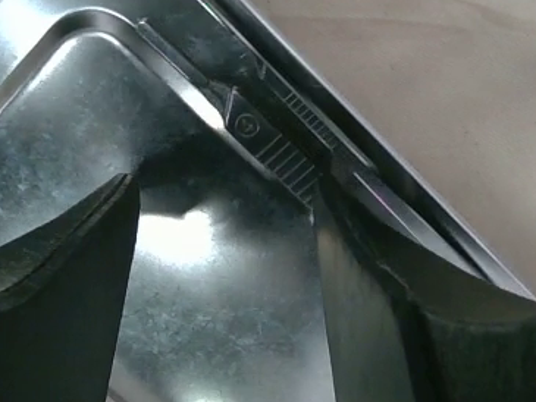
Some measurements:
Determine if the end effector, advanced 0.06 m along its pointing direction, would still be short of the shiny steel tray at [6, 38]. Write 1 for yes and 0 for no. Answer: 0
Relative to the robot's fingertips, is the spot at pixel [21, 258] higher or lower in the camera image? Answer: lower
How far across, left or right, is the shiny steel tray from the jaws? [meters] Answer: left by 0.056 m
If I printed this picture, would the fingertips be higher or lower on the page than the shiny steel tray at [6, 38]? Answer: lower
